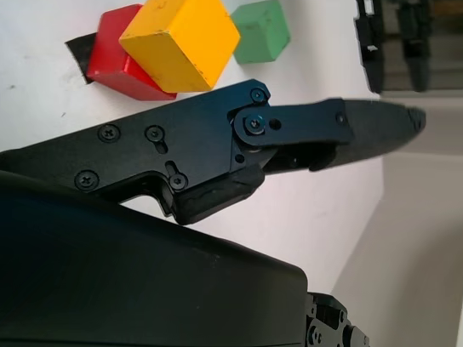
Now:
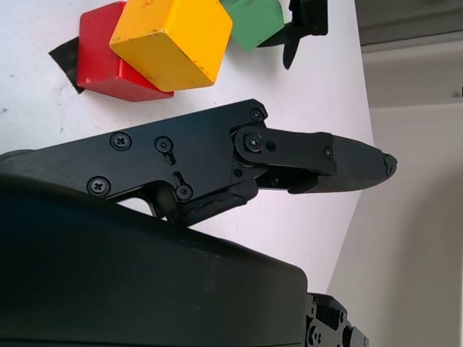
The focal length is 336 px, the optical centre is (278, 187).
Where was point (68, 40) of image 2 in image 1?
[86, 34]
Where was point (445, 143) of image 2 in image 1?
[458, 194]
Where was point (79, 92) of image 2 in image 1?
[87, 82]
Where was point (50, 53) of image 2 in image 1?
[67, 43]
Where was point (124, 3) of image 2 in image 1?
[141, 6]
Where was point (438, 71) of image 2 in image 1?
[459, 124]
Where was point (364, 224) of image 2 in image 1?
[365, 265]
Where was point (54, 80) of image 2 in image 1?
[66, 68]
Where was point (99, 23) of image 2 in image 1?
[116, 21]
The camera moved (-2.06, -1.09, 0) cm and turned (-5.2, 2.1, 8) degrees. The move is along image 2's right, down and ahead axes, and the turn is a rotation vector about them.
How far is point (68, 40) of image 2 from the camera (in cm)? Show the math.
In image 1: (86, 34)
Lens distortion: small
Corrected for the turn = (86, 34) rotated by (5.2, -2.1, -8) degrees = (37, 23)
Parallax in x = 37 − 68 = -31 px
Pixels from centre = 37 − 278 = -241 px
Depth = (focal length × move right − pixels from centre × move ahead) ÷ parallax = (336 × (-2.06) − (-241) × 0) ÷ (-31) = (-692.16 − 0) ÷ (-31) = -692.16 ÷ (-31) = 22.3 cm
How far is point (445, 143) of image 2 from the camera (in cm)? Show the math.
In image 1: (458, 194)
Lens distortion: small
Corrected for the turn = (458, 194) rotated by (5.2, -2.1, -8) degrees = (441, 140)
Parallax in x = 441 − 445 = -4 px, too small to triangulate
Depth ≈ 147.7 cm
